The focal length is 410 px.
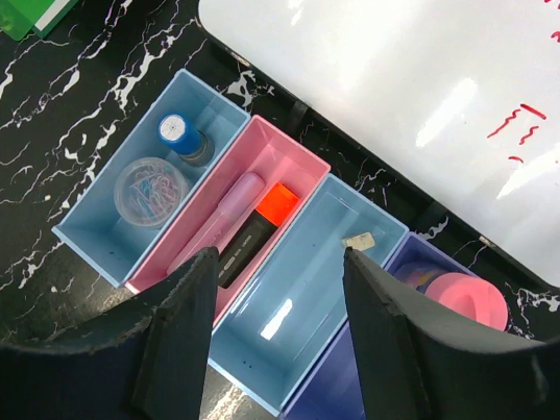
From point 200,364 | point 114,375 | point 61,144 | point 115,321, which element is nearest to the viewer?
point 114,375

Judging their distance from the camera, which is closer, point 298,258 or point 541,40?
point 541,40

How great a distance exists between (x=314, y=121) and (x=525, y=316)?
25.7 cm

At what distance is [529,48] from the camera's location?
27.2 centimetres

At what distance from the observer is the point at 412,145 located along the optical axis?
1.103 ft

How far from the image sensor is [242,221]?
0.38 m

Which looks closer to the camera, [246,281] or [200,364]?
[200,364]

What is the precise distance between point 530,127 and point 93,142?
385 mm

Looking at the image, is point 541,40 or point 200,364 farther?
point 541,40

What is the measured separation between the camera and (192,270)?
0.396ft

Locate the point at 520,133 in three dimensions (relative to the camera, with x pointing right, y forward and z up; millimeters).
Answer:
(177, 296, 56)

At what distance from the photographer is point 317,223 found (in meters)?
0.37

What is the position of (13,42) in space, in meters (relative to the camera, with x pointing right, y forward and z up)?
(-0.282, 0.426, 0.177)

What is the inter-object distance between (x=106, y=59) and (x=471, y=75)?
1.129ft

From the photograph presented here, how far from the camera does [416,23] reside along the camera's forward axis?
29.6cm

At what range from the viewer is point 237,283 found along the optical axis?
36.9 cm

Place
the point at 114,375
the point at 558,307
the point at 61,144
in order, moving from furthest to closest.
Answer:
the point at 61,144 → the point at 558,307 → the point at 114,375

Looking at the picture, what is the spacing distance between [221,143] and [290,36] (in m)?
0.11

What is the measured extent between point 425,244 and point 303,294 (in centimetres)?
12.3

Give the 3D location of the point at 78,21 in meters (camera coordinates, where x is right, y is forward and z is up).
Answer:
(-0.211, 0.422, 0.198)

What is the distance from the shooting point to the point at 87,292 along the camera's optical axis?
1.280ft

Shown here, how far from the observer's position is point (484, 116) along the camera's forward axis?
30.2 cm

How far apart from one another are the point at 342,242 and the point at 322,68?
15.2 centimetres
